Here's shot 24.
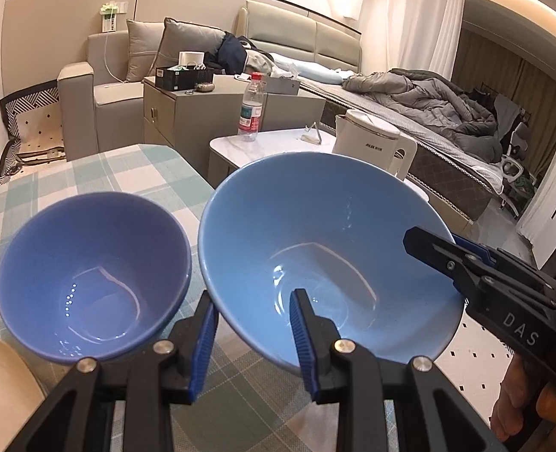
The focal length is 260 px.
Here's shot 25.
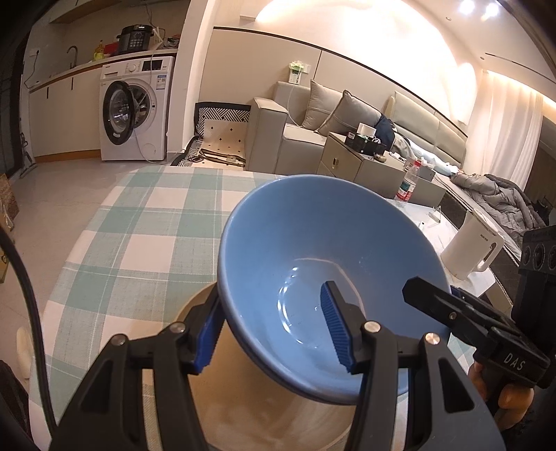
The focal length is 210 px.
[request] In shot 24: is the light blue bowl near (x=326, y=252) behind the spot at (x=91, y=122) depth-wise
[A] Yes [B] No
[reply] [B]
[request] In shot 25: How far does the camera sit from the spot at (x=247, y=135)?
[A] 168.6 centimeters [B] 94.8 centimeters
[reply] [A]
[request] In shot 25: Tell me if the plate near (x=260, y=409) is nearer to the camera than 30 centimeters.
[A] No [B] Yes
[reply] [B]
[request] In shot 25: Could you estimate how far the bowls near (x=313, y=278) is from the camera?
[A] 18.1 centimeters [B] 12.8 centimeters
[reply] [A]
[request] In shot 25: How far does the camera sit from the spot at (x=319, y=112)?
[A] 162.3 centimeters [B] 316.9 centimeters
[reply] [A]
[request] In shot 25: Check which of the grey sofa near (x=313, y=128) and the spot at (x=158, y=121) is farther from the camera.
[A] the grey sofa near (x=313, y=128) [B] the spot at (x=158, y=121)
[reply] [A]
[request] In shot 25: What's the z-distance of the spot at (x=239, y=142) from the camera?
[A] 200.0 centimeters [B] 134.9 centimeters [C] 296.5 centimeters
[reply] [A]
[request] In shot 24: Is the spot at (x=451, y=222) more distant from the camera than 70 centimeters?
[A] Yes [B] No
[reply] [A]
